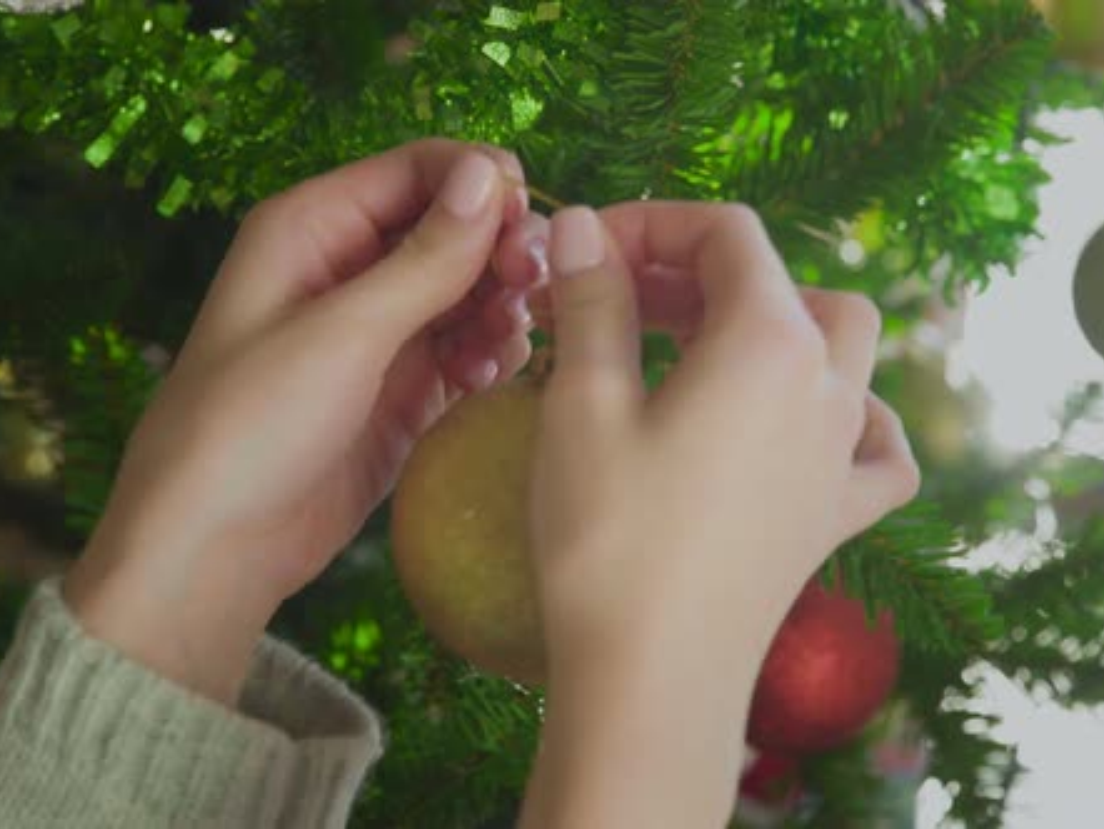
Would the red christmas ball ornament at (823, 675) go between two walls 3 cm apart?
No.

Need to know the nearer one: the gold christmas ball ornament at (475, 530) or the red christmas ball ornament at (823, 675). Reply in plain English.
Of the red christmas ball ornament at (823, 675) and the gold christmas ball ornament at (475, 530), the one nearer the lens is the gold christmas ball ornament.

